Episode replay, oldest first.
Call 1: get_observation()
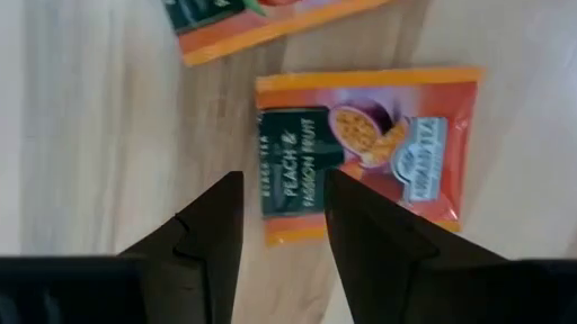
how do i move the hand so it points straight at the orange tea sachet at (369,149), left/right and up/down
3 cm to the right and 0 cm up in the gripper frame.
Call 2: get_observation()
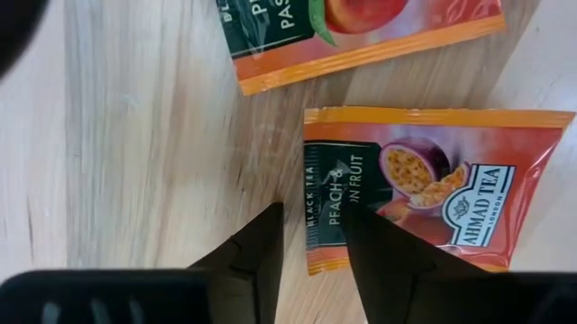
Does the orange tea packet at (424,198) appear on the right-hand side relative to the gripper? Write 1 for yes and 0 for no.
1
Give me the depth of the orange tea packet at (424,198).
9 cm, roughly.
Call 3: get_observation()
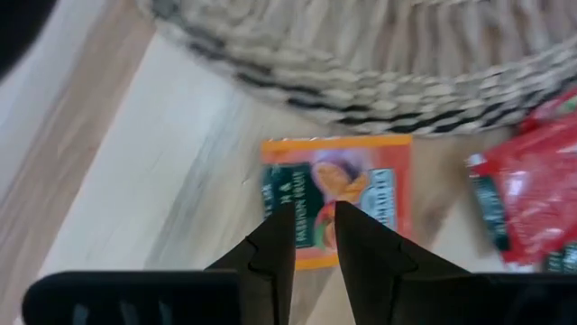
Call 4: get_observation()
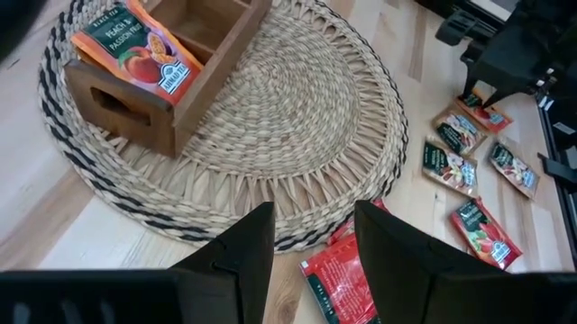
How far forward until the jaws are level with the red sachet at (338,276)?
The red sachet at (338,276): 10 cm.
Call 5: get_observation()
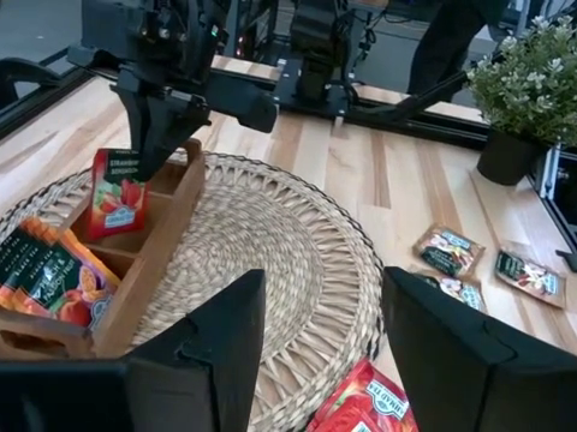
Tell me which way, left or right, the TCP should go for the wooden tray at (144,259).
Easy: left.
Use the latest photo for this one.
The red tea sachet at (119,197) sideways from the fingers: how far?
Around 16 cm to the left.
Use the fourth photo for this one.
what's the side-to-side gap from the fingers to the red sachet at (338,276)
3 cm to the right to line up with the red sachet at (338,276).
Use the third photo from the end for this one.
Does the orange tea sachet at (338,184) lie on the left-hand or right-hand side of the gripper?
The orange tea sachet at (338,184)? right.
